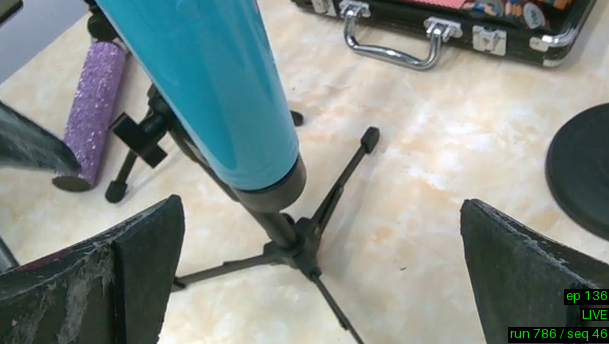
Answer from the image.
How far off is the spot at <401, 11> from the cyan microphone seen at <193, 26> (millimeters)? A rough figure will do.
341
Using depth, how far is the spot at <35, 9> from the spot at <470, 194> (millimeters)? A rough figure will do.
667
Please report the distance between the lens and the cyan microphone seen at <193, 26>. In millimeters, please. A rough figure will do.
104
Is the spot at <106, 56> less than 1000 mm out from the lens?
yes
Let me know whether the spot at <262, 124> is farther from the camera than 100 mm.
yes
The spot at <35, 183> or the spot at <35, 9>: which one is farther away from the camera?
spot at <35, 9>
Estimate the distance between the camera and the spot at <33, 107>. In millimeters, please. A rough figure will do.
587
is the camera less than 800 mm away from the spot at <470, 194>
yes
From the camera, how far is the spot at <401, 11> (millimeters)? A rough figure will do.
404
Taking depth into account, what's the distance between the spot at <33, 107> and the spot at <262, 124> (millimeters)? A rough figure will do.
559
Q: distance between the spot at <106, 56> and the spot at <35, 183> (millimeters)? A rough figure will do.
159
